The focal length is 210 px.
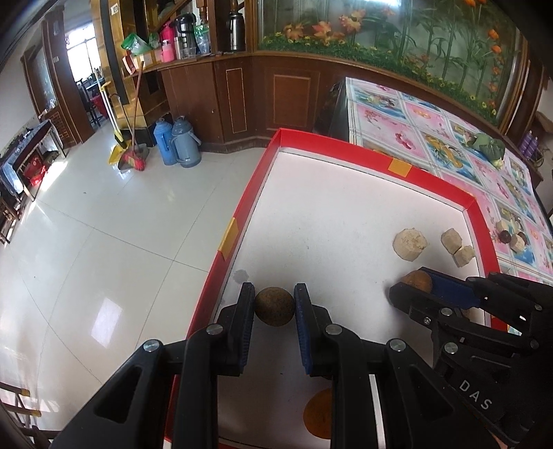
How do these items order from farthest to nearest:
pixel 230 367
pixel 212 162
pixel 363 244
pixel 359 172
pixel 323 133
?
1. pixel 212 162
2. pixel 323 133
3. pixel 359 172
4. pixel 363 244
5. pixel 230 367

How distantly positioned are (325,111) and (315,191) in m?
0.254

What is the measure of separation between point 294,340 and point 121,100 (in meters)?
2.099

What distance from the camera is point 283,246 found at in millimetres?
153

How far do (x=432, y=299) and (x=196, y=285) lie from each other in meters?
0.985

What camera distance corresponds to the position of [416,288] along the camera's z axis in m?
0.119

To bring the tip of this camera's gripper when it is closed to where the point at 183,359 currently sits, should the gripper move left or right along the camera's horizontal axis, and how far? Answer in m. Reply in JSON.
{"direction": "left", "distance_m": 0.034}

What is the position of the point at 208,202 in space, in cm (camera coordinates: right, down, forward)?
(-39.2, -18.6, 122.1)

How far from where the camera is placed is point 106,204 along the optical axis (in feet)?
4.039

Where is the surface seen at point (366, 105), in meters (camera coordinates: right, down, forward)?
(0.188, -0.262, 0.348)

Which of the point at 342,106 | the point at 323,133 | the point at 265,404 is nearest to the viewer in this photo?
the point at 265,404

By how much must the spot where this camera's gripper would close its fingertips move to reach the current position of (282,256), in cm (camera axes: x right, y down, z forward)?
(0.6, -1.9, 1.8)

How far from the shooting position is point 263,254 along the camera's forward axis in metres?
0.149

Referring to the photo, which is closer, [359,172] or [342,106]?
[359,172]

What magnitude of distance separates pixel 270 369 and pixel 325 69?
1332 millimetres

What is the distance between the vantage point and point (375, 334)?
119 mm

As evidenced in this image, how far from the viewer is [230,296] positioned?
13.1cm

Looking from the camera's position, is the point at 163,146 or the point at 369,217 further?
the point at 163,146

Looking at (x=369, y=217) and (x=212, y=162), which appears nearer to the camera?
(x=369, y=217)

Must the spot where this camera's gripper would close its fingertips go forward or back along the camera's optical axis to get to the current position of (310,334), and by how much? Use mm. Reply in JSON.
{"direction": "back", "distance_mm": 54}

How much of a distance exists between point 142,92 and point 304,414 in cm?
200.6

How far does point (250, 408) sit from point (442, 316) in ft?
0.383

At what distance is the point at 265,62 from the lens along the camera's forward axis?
96.7 cm

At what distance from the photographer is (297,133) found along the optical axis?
0.195 metres

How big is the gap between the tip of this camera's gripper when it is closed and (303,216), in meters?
0.066

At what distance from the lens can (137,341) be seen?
2.487 feet

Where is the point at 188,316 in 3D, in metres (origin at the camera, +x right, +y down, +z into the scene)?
(-0.386, 0.372, 0.853)
